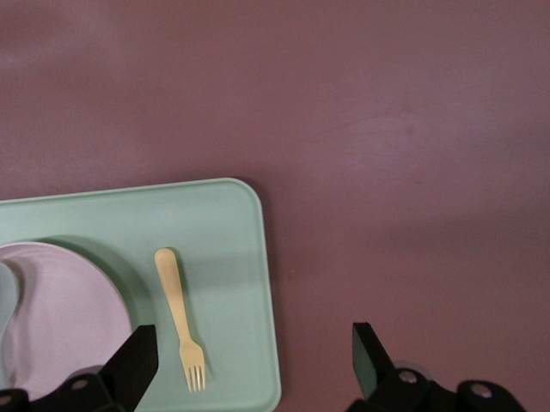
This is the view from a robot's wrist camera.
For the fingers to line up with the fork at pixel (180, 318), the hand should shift 0.090 m to the left.
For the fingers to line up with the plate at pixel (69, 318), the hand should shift 0.213 m to the left.
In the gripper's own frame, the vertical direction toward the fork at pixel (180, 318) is down.
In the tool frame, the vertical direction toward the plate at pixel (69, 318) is down.
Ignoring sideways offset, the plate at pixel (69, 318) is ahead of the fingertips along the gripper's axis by 0.187 m.
